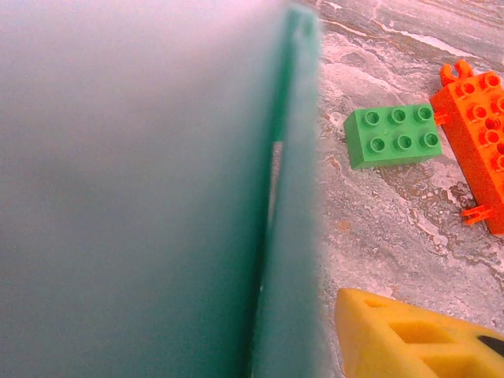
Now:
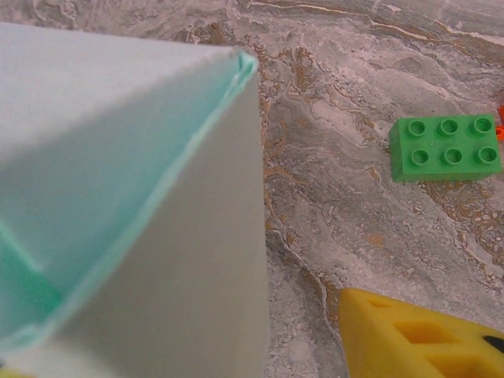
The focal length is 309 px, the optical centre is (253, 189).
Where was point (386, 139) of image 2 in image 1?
[341, 130]
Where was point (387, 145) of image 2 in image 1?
[343, 135]
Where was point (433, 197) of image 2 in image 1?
[387, 180]
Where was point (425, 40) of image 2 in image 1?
[365, 37]
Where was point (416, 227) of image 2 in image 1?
[376, 209]
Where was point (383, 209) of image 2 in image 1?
[345, 195]
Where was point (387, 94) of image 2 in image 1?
[338, 87]
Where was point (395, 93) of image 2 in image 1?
[345, 86]
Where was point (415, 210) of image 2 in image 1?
[373, 194]
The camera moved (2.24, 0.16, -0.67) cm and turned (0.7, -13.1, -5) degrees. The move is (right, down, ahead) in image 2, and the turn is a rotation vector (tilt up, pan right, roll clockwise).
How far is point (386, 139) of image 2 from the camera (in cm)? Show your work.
In image 1: (341, 130)
Lens distortion: small
Without the rotation = (341, 130) rotated by (-0.7, 13.1, 5) degrees = (429, 140)
Shift in x = 429 - 386 = 43 px
Pixels from centre = 429 - 253 = 176 px
Depth = (focal length * move right - pixels from centre * move ahead) / shift = (309 * 2.24 - 176 * (-0.67)) / 43 = (692.16 - (-117.92)) / 43 = 810.08 / 43 = 18.8 cm
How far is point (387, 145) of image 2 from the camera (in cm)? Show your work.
In image 1: (343, 135)
Lens distortion: small
Without the rotation = (343, 135) rotated by (-0.7, 13.1, 5) degrees = (431, 146)
Shift in x = 431 - 387 = 44 px
Pixels from centre = 431 - 253 = 178 px
Depth = (focal length * move right - pixels from centre * move ahead) / shift = (309 * 2.24 - 178 * (-0.67)) / 44 = (692.16 - (-119.26)) / 44 = 811.42 / 44 = 18.4 cm
